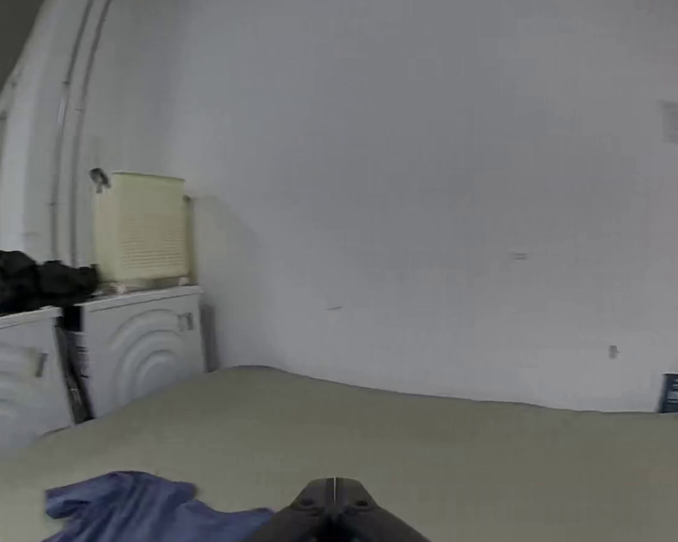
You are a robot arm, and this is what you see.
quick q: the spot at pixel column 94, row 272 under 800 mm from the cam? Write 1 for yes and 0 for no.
0
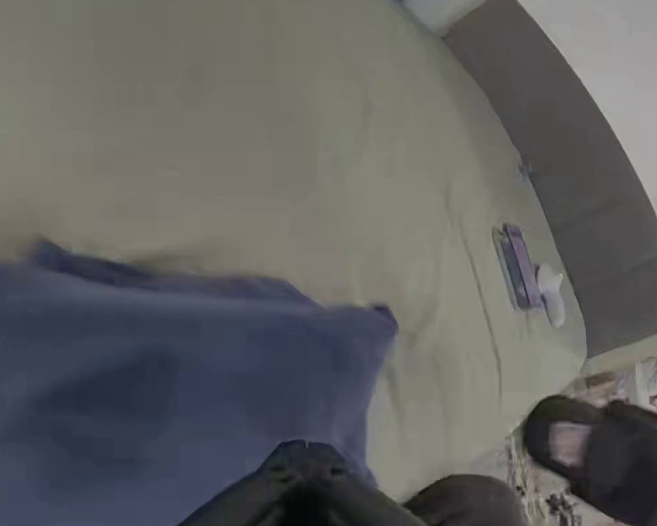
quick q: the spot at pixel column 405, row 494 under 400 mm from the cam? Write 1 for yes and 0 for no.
1
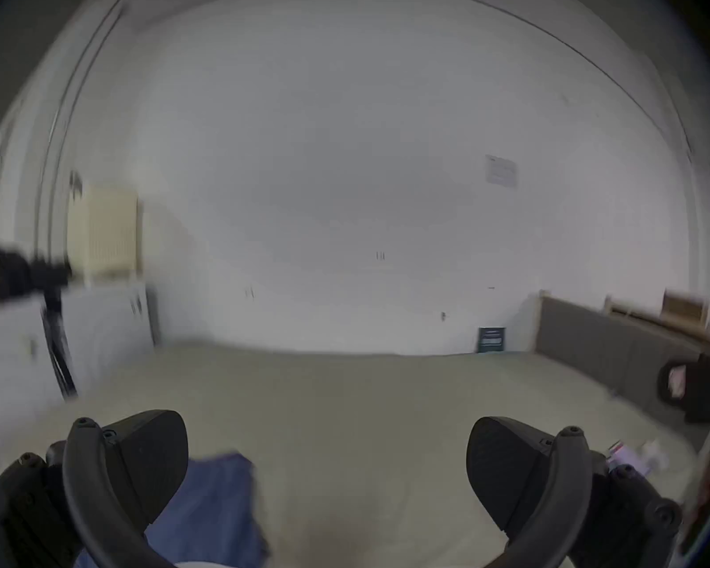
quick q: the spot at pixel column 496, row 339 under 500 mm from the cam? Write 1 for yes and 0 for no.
0
